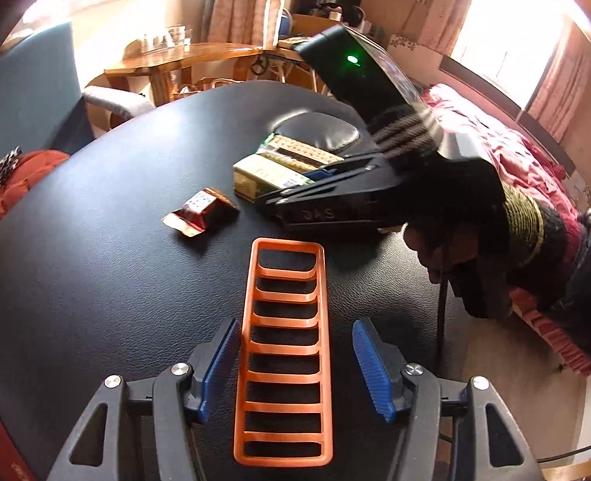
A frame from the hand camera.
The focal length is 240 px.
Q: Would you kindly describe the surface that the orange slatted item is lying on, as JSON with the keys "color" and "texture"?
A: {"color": "black", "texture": "leathery"}
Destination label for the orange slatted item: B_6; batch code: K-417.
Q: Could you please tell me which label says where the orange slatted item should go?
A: The orange slatted item should go to B_6.
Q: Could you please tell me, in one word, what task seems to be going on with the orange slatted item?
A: Grasping
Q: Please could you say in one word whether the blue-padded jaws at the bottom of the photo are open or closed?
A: Open
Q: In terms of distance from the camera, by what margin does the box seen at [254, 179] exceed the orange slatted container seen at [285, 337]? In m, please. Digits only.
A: 0.052
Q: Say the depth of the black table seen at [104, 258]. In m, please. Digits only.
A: 0.159
